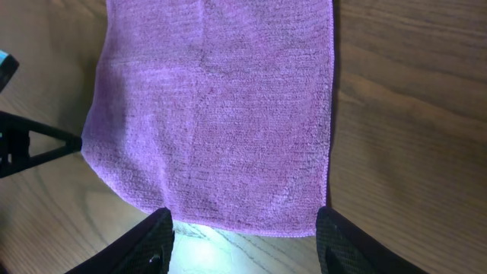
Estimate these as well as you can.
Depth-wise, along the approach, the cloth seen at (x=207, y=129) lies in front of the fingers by 17.4 centimeters.
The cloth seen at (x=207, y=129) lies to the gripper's left.
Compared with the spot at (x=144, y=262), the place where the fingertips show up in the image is higher.
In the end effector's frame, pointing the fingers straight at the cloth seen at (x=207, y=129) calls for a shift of 3.8 centimeters to the left and 3.4 centimeters down.
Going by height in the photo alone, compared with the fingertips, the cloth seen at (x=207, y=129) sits higher.
